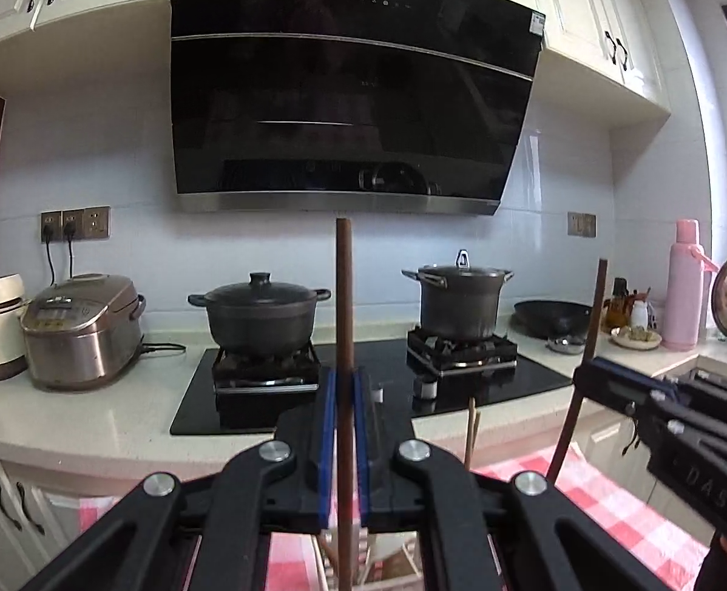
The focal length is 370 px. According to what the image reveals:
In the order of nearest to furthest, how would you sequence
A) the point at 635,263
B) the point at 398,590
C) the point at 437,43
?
the point at 398,590, the point at 437,43, the point at 635,263

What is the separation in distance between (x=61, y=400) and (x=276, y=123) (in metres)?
0.77

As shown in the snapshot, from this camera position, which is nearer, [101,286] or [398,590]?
[398,590]

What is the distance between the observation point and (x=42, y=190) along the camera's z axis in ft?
2.62

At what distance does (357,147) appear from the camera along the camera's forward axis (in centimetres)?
86.9

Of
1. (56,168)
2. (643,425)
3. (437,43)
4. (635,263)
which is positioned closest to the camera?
(643,425)

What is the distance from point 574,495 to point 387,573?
37.7cm

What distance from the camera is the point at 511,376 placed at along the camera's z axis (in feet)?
2.54

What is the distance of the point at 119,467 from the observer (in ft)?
1.39

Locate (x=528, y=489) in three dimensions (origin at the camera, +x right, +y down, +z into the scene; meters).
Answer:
(0.032, 0.038, 0.061)

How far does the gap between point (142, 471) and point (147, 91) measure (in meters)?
1.00

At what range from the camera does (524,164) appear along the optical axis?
1.20 metres

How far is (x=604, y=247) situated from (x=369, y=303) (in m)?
1.06

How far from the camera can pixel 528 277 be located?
1268mm

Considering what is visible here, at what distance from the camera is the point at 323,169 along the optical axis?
888mm

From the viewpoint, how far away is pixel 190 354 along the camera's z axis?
89.5 centimetres

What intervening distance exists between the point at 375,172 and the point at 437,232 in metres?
0.32

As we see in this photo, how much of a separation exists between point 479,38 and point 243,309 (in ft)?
2.73

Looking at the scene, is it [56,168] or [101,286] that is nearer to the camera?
[101,286]

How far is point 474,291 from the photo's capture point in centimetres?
79.4

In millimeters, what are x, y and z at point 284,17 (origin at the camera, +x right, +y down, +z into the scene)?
(-160, -589, 624)

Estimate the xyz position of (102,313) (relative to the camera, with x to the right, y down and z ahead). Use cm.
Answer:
(-52.6, 4.0, 62.7)

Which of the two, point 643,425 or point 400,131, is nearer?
point 643,425
